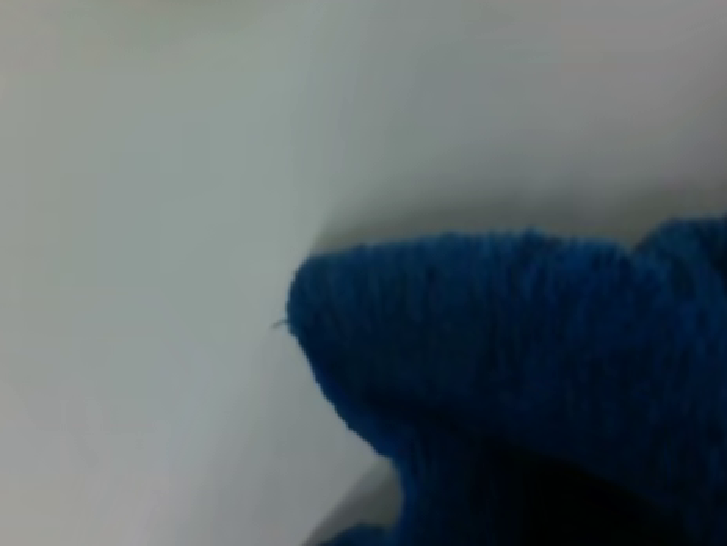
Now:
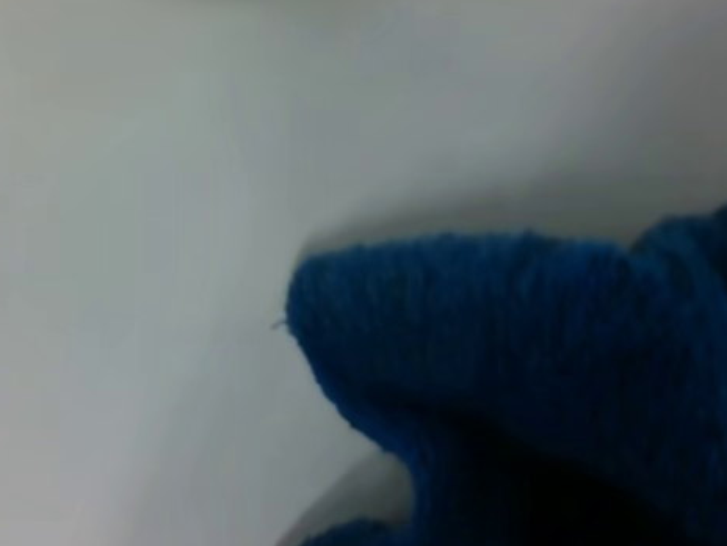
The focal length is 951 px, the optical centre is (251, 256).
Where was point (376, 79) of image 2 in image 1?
[313, 82]
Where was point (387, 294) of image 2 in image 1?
moved
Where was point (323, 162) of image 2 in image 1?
[259, 158]
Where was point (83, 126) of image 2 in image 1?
[40, 113]
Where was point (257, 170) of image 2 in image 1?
[198, 162]
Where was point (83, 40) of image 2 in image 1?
[45, 32]
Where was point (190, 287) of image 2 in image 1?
[130, 271]
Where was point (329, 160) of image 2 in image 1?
[265, 157]
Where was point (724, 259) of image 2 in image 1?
moved
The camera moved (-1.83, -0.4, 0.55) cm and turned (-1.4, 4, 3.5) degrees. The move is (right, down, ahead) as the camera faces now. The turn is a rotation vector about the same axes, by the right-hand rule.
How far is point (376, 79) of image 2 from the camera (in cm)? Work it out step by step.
In image 1: (313, 82)
Lens distortion: small
Without the rotation = (313, 82) rotated by (1.4, -4, -3.5) degrees = (235, 57)
Disparity in x = 235 − 376 = -141 px
Pixels from centre = 235 − 251 = -16 px
Depth = (focal length × move right − pixels from centre × move ahead) / disparity = (951 × (-1.83) − (-16) × 0.55) / (-141) = (-1740.33 − (-8.8)) / (-141) = -1731.53 / (-141) = 12.3 cm
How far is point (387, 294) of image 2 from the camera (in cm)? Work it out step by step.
In image 1: it moved, so can't triangulate
Depth by eye ≈ 12.2 cm
